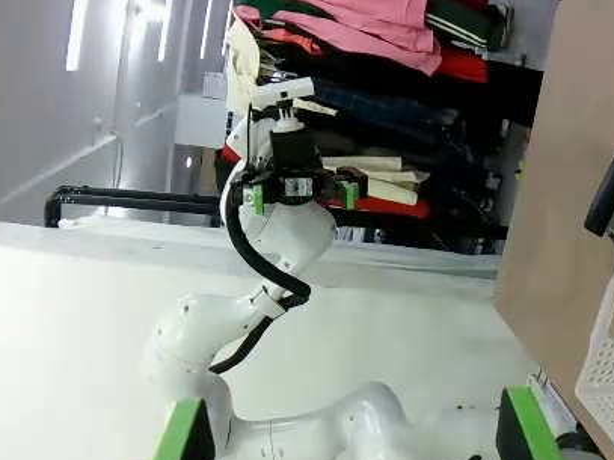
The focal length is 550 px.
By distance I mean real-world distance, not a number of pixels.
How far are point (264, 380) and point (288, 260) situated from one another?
4.666 feet

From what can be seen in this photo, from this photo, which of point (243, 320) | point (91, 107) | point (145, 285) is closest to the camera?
point (243, 320)

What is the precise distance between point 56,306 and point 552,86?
1.831 metres

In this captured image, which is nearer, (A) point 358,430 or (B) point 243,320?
(B) point 243,320

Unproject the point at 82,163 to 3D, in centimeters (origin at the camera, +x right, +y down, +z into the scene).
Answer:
(-148.5, -44.2, 339.6)

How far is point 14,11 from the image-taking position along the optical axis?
2148 millimetres

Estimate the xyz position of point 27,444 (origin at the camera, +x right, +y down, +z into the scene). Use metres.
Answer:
(-1.274, 0.941, 2.116)

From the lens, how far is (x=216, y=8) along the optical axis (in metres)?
5.864

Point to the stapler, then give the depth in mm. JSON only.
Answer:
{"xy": [611, 193], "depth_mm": 594}

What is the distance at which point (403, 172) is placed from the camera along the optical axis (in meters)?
1.983

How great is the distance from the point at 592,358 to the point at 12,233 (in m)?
2.138

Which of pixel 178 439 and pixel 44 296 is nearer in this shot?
pixel 178 439

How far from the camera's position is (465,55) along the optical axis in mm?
1712

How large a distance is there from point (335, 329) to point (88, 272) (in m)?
0.937

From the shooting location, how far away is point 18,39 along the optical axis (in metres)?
2.265

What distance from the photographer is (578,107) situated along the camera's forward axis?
2.434 ft

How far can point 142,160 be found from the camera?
487.0 cm

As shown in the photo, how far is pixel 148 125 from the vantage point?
489.1 cm
